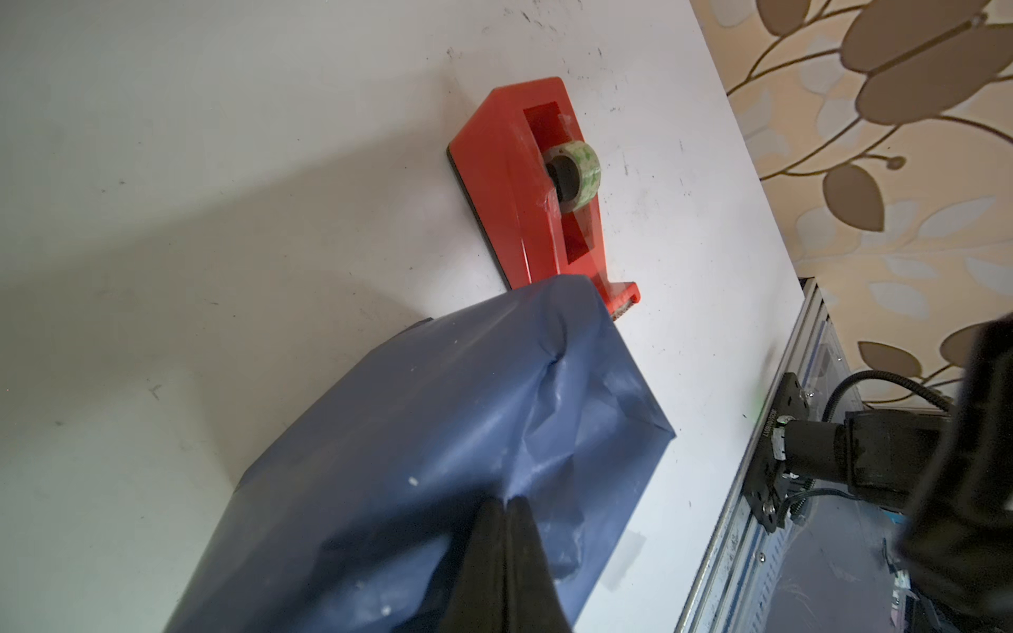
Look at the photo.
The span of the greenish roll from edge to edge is 2.8 centimetres.
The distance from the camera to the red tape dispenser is 20.2 centimetres.
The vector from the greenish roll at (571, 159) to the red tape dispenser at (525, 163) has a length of 2.8 centimetres.
